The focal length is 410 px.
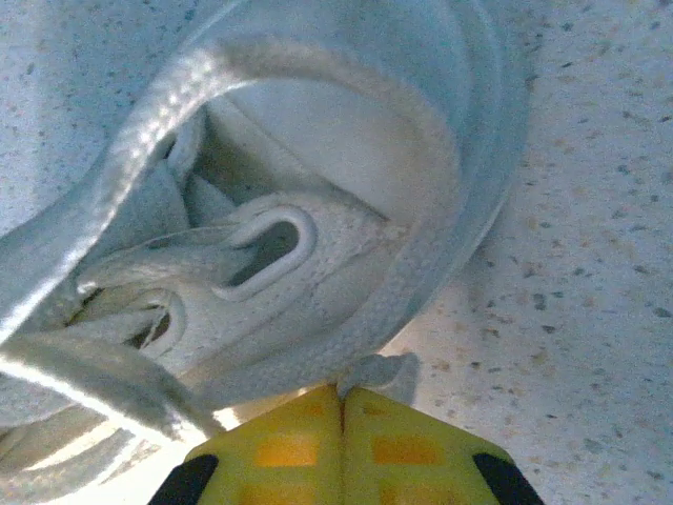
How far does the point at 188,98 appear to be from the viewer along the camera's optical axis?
6.5 cm

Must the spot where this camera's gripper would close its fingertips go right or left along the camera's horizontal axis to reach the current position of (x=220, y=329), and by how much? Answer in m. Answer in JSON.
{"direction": "left", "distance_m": 0.024}

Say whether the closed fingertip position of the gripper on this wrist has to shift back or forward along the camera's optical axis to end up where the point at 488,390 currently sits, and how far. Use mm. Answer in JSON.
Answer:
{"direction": "forward", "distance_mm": 24}

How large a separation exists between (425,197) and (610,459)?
0.092m

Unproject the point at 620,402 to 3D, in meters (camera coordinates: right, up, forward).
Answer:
(0.074, -0.038, 0.106)

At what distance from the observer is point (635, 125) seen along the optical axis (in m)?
0.104

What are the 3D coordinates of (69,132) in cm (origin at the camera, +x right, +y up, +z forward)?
(-11.3, 5.3, 17.2)

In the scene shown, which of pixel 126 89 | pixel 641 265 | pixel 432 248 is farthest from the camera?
pixel 126 89

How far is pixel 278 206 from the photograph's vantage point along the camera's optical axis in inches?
3.01

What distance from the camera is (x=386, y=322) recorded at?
7.6 centimetres

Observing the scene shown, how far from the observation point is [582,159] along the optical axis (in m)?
0.109

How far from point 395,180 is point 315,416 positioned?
0.046 meters

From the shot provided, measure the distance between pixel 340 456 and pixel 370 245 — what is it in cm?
3.6

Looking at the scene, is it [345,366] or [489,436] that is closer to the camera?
[345,366]

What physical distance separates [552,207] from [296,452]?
0.090 metres

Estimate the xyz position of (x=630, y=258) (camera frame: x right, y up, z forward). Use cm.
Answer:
(7.5, 0.0, 10.5)

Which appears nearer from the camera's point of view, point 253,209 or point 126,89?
point 253,209

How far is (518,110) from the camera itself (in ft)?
0.358

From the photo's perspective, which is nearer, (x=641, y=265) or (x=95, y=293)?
(x=95, y=293)

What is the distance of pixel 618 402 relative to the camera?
107 millimetres

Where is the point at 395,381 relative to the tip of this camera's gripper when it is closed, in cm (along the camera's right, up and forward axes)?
(1.3, 0.4, 0.8)

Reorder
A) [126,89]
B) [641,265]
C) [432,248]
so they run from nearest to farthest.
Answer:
[432,248]
[641,265]
[126,89]

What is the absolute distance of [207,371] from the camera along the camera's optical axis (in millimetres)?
78

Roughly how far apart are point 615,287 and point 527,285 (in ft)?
0.070

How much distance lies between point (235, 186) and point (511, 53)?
83 mm

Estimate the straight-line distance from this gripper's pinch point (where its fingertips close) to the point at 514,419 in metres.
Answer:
0.054

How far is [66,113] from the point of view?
172mm
